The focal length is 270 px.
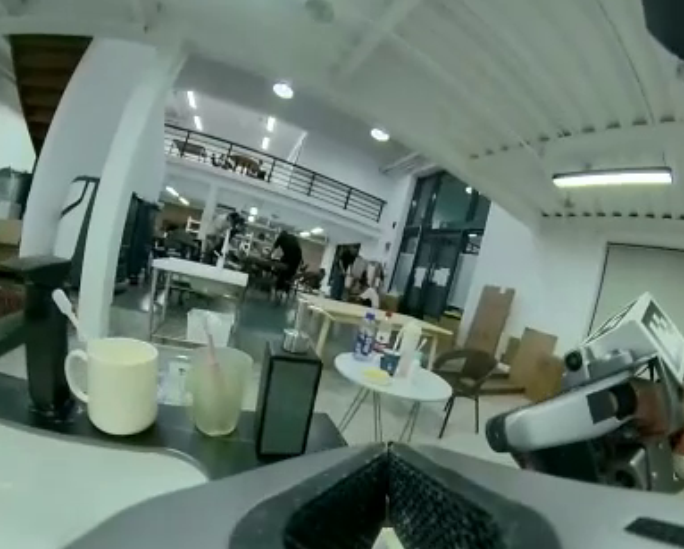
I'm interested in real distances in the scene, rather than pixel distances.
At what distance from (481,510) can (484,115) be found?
3060mm

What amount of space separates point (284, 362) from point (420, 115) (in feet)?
10.405

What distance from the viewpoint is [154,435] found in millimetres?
268

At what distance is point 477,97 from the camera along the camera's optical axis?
6.857ft

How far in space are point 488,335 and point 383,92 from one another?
386.8cm

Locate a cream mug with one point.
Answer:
[124,387]

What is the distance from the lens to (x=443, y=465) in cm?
7.4

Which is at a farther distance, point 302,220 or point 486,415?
point 302,220

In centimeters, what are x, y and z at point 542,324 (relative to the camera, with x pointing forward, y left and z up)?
(342.3, -306.3, -71.3)

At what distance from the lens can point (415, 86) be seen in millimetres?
2281

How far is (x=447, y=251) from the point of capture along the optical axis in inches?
218.27

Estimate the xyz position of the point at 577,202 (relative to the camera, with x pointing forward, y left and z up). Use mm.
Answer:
(2930, -3233, 1122)

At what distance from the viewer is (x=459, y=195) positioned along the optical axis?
18.485ft

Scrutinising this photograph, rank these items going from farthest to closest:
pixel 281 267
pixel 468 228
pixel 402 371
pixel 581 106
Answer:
pixel 468 228 → pixel 281 267 → pixel 581 106 → pixel 402 371

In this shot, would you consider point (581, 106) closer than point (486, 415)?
Yes

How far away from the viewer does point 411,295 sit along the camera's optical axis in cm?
595.6

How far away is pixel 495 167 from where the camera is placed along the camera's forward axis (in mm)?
3002

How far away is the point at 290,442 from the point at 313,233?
5128mm
